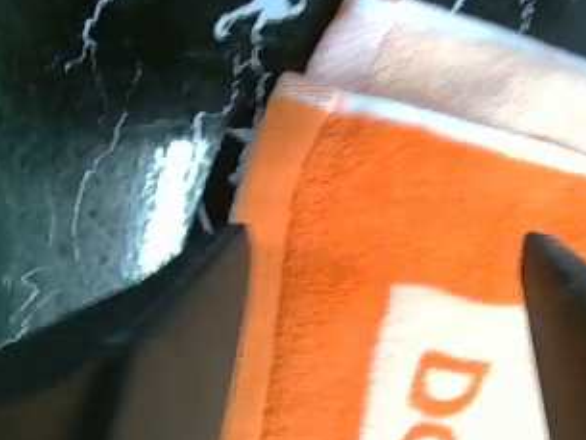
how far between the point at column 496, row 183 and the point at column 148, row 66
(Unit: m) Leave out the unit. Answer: 0.101
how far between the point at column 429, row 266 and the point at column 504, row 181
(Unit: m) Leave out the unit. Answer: 0.033
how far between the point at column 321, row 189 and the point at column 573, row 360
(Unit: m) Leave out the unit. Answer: 0.100
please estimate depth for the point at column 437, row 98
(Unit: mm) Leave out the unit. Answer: 202
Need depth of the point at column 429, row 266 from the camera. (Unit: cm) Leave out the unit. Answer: 21.6
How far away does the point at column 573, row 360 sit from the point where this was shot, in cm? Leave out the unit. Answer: 10.2
